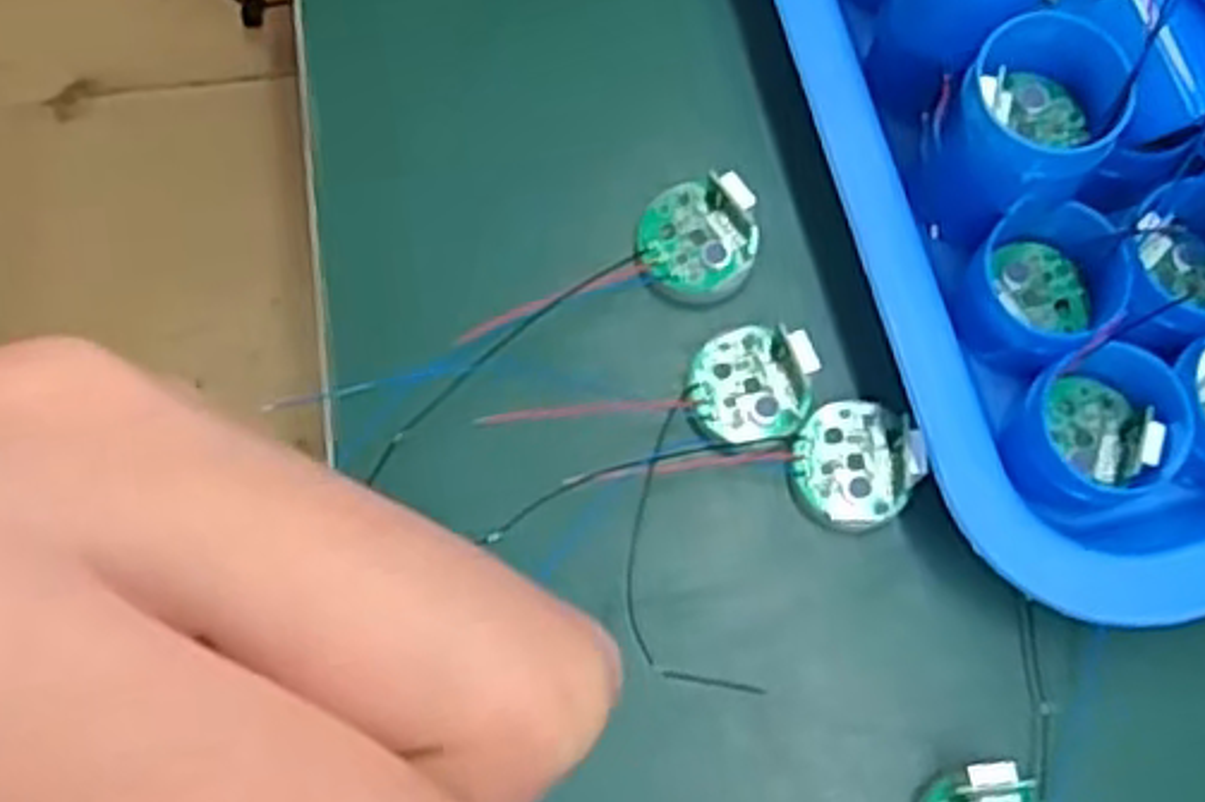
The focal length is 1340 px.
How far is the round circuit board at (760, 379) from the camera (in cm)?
27.3
